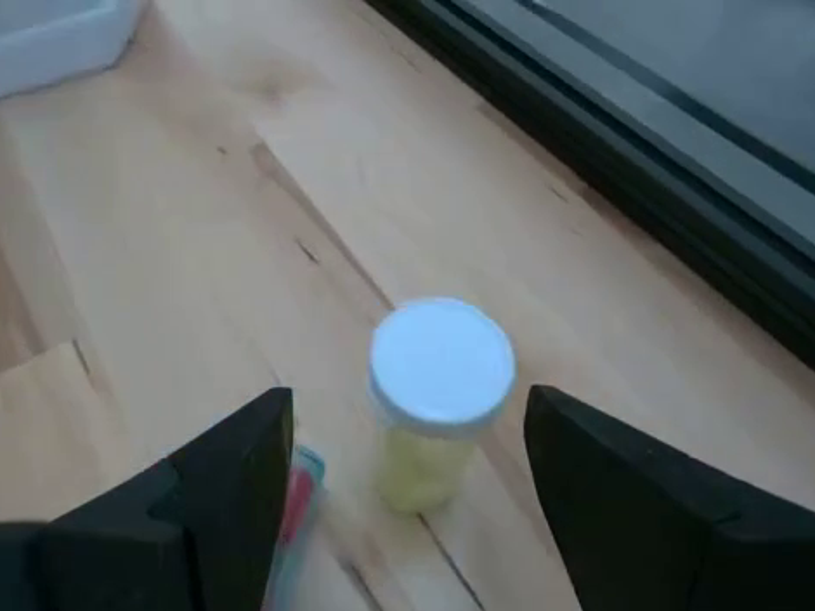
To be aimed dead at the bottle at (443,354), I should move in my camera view up.
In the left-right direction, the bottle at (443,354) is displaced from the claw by 5 millimeters right.
